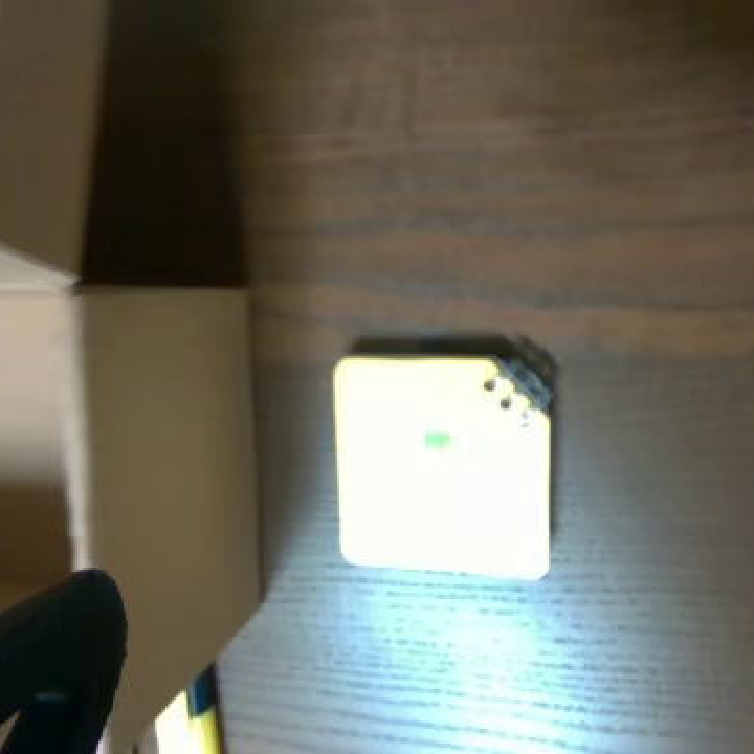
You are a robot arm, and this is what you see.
[request] Should the end effector go left or right so it's aligned with the box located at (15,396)?
[reply] left
[request] Find the depth of the box. Round it.
[reply] 29 centimeters
